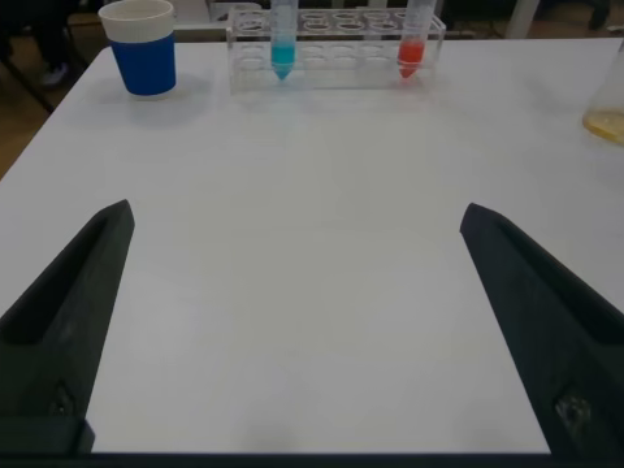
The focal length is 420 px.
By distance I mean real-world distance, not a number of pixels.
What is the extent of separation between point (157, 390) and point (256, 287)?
8.9 centimetres

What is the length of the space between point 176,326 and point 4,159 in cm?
177.8

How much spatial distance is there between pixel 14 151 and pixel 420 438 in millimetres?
1934

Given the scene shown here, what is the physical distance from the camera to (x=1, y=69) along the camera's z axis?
2147mm

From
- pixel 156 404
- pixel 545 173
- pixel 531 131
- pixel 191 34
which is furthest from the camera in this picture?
pixel 191 34

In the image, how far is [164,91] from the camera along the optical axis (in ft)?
1.54

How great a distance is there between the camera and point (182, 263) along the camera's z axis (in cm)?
28.9

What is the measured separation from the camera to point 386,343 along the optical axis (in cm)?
25.6

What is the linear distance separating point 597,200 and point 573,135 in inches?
4.34

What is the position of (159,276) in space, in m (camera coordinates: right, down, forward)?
(-0.105, 0.029, 0.279)

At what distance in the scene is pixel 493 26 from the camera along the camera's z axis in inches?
115.95

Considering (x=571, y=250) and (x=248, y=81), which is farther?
(x=248, y=81)

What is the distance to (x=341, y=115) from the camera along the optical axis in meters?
0.46

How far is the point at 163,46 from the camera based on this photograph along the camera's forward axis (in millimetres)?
429

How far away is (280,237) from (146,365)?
0.13 meters

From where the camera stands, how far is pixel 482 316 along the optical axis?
275 millimetres

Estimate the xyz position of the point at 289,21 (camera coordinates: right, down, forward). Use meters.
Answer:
(-0.025, -0.227, 0.446)

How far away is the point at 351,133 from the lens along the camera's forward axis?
0.43 metres

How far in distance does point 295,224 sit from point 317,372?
12.4 cm

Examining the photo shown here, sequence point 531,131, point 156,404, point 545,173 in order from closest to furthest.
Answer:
1. point 156,404
2. point 545,173
3. point 531,131

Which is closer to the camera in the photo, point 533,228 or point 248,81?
point 533,228

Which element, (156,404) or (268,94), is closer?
(156,404)

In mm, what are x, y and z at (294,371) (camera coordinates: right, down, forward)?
(-10, 77, 237)
